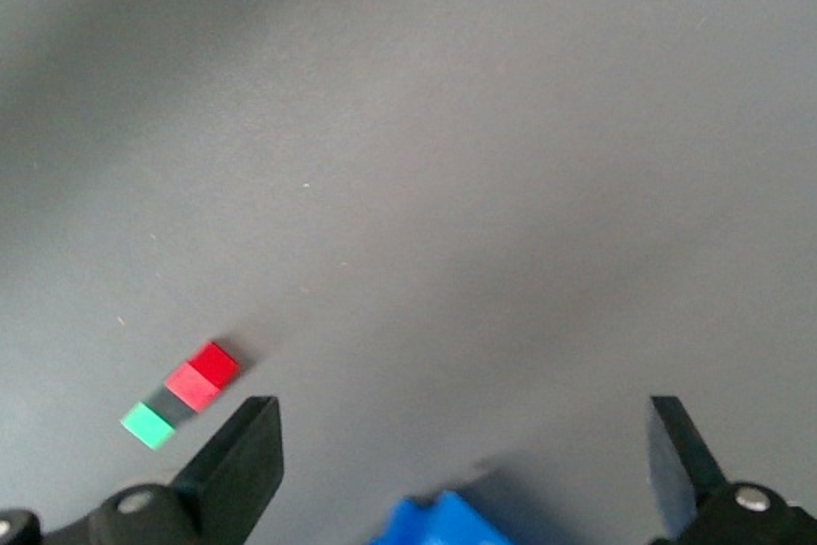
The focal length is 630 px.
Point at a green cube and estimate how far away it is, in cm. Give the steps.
Position in the image: (142, 421)
Endpoints: (130, 411), (165, 441)
Span in pixels = sqrt((165 - 130)^2 + (441 - 411)^2) = 46 px
True span: about 4.1 cm
Distance from the camera = focal length * true span / span in pixels = 630 * 4.1 / 46 = 56.2 cm
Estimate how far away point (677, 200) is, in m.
0.448
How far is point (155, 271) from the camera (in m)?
0.518
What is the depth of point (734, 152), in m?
0.431
